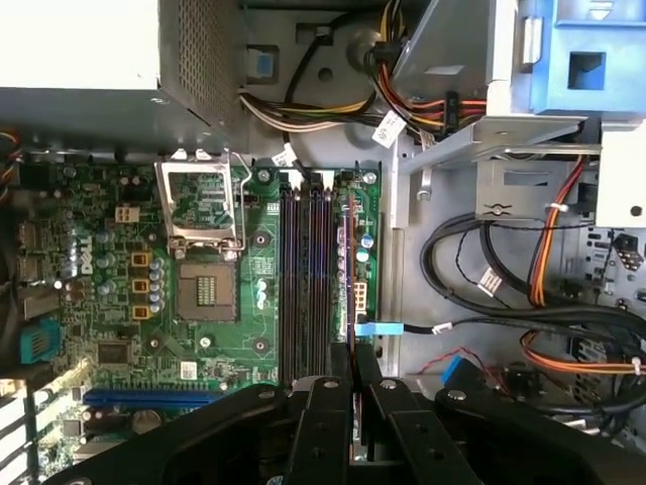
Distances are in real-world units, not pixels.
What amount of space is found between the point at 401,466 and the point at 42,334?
27.5 cm

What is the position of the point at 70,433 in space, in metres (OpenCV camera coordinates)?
(-0.184, 0.135, 0.286)

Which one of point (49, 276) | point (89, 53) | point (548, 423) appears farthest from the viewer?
point (49, 276)

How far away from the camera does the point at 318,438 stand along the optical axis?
8.5 centimetres

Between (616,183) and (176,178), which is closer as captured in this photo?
(616,183)

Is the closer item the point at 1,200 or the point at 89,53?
the point at 89,53

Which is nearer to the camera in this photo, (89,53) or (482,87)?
(89,53)

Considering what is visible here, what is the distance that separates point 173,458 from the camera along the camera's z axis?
81 millimetres

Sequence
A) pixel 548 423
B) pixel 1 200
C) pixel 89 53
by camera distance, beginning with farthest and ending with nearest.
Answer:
pixel 1 200
pixel 89 53
pixel 548 423

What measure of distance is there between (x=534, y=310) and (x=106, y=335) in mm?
295

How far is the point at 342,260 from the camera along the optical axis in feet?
0.87

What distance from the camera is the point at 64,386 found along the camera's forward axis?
11.21 inches

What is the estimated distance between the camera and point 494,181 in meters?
0.23

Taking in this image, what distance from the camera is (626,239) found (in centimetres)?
24.9

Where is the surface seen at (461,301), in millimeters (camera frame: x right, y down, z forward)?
(97, 38, 280)

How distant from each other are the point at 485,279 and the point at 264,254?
158 millimetres

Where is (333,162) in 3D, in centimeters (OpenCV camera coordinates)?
(0.7, -6.0, 28.1)

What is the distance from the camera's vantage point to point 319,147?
28.0 centimetres

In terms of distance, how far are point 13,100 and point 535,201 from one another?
25.4 cm

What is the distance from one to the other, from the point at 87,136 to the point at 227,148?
3.00 inches

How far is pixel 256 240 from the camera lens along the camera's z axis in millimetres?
276

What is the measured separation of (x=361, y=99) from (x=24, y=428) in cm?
33.5

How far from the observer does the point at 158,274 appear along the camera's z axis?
0.901 ft
